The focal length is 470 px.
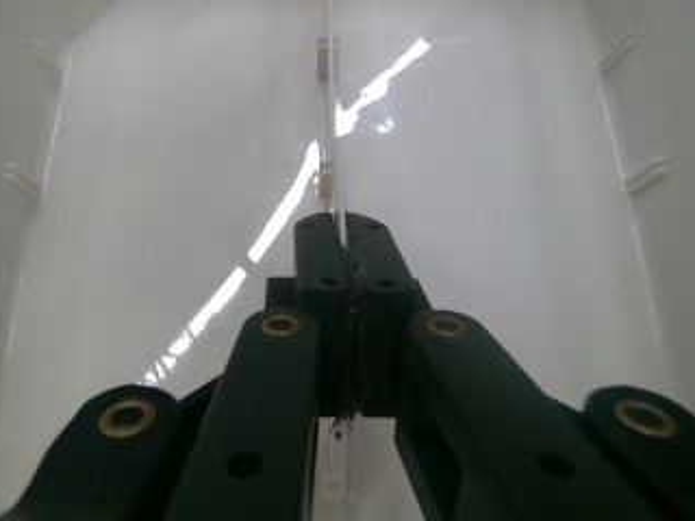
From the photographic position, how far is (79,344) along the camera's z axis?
168 mm

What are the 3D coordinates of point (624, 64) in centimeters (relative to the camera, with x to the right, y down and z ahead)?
(10.8, -7.7, 19.4)

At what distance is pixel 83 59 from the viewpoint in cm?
20.1

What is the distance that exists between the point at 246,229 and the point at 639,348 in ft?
0.492

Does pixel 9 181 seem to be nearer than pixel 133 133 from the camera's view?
Yes

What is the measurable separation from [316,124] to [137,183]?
77mm

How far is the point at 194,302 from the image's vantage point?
17.5 cm

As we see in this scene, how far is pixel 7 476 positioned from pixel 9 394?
0.028 m

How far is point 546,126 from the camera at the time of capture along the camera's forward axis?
199 millimetres

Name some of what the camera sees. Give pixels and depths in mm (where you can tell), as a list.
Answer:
- thin clear divider [331,131]
- tray [520,218]: 188 mm

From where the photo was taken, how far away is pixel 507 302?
17.9 centimetres

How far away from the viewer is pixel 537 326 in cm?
17.8

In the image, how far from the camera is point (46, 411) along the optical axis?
0.527 feet

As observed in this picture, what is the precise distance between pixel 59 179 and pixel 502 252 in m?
0.180

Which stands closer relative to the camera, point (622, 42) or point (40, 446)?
point (40, 446)

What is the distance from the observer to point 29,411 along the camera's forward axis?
16.0 centimetres

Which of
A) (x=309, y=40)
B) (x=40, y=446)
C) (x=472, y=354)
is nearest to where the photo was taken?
(x=472, y=354)

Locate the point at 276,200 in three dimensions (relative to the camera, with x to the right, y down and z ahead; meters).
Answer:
(-0.029, -0.024, 0.187)
